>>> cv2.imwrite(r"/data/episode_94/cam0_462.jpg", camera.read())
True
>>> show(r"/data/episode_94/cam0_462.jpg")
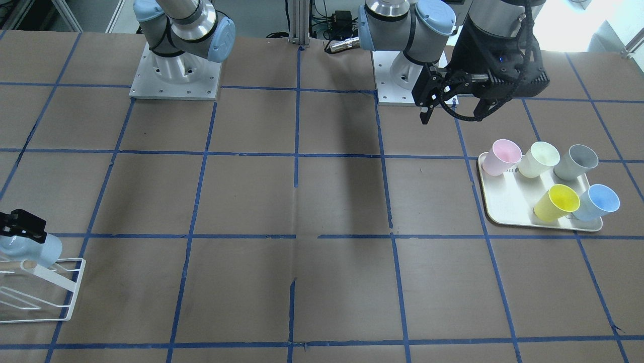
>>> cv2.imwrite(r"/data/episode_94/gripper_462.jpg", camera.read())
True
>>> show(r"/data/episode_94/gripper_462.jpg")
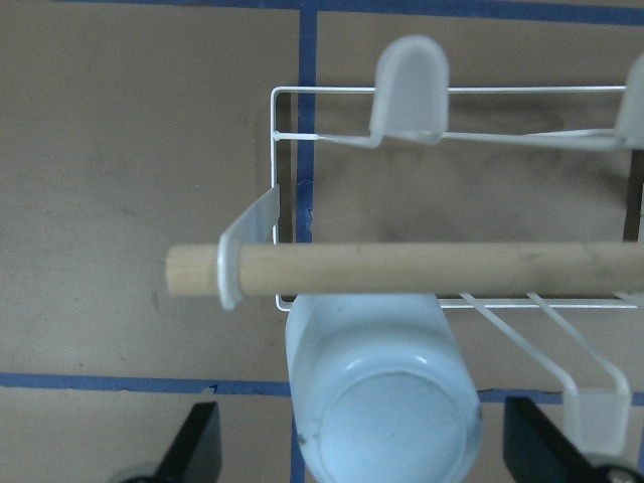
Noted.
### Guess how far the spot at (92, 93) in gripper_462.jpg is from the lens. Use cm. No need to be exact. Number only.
27

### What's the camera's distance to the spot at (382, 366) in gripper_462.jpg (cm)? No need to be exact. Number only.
14

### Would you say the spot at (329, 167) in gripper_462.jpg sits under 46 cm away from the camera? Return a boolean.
true

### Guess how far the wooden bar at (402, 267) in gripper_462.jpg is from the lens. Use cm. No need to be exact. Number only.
12

